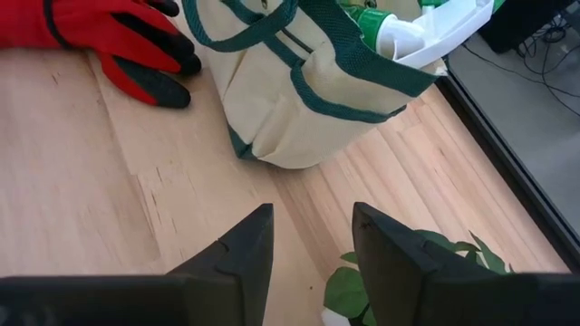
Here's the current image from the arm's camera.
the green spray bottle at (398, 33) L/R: right
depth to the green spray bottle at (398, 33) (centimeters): 18.6
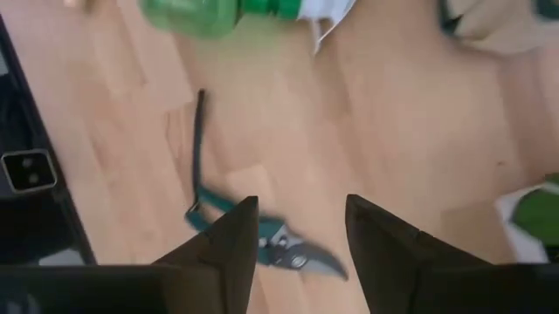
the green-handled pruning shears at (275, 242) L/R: left
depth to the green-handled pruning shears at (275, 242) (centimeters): 26.6
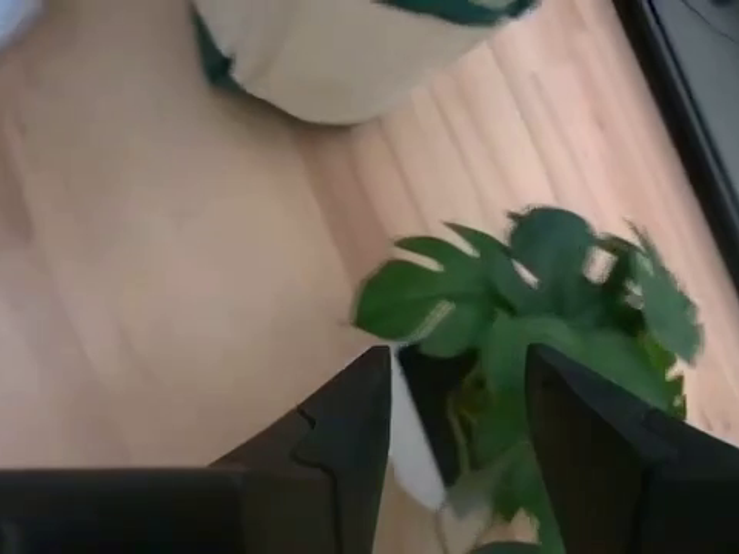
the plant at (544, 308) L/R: right
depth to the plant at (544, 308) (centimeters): 14.0
